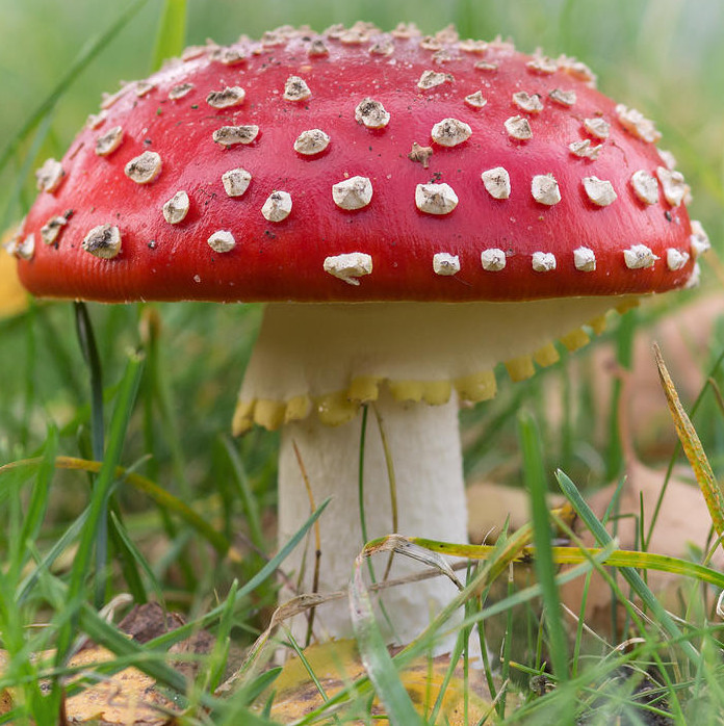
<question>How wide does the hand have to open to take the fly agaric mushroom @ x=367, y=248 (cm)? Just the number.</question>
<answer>10.7</answer>
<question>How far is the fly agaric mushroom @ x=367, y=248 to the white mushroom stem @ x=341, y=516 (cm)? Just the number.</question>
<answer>7.2</answer>
